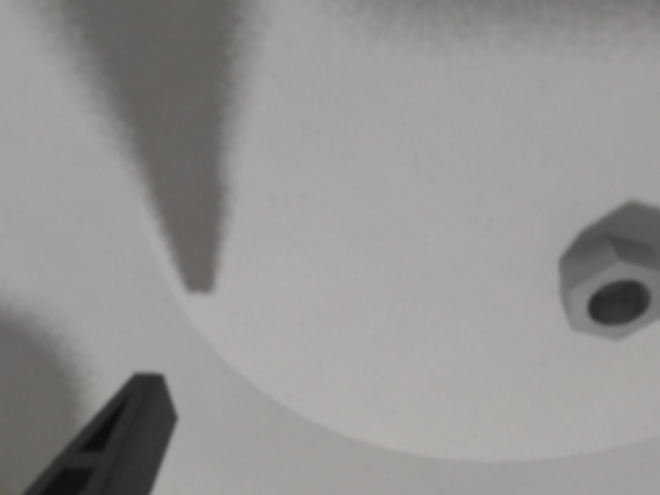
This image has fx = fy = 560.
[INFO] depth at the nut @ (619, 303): 9.8 centimetres.
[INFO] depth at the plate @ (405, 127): 8.6 centimetres.
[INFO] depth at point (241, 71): 8.4 centimetres.
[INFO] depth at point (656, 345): 10.8 centimetres.
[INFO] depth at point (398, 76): 8.2 centimetres.
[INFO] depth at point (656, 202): 8.9 centimetres.
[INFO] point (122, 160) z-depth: 9.4 centimetres.
